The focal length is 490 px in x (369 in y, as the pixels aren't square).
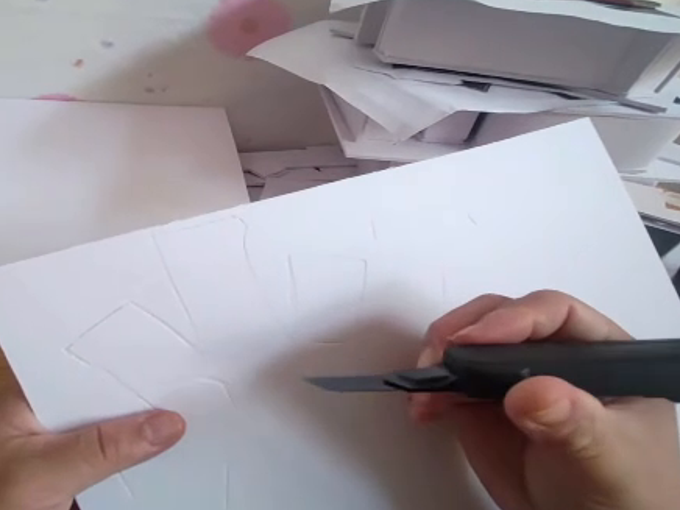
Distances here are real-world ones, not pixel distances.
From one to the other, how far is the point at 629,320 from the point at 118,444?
9.85 inches

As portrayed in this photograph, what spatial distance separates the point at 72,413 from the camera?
17.5cm

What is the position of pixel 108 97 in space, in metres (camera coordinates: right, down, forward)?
(-0.267, -0.242, 0.506)

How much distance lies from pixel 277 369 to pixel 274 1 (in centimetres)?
51.1

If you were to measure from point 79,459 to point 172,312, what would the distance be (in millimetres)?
69

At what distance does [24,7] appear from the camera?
407mm

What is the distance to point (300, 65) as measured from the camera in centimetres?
39.1

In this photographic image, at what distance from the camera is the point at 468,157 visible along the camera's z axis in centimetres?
24.1

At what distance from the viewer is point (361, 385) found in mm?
166

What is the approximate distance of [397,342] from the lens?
0.751ft

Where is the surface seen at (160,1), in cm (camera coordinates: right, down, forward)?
(-18.4, -34.7, 44.7)

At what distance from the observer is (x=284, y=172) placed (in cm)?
58.2

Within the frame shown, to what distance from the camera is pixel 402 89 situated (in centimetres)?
33.3

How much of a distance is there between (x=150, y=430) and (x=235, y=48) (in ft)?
1.699

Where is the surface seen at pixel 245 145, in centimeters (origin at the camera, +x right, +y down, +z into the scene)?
(-12.4, -19.0, 60.4)

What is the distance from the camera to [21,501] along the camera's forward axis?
0.149 m
